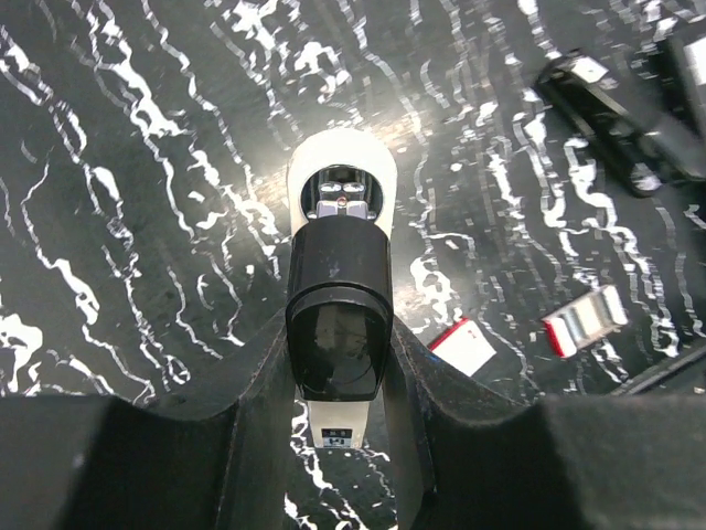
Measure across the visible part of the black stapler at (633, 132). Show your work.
Real size ~ 13.8 cm
Opposite edges: (559, 58), (682, 180)
Size in pixels = sqrt((682 - 559)**2 + (180 - 58)**2) = 173 px
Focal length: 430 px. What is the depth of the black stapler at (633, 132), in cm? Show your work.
Depth = focal length * real size / size in pixels = 430 * 13.8 / 173 = 34.3 cm
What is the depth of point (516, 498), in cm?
3.0
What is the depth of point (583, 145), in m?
0.380
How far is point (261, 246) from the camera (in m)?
0.340
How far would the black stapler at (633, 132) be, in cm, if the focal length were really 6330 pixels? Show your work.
Depth = focal length * real size / size in pixels = 6330 * 13.8 / 173 = 504.9 cm
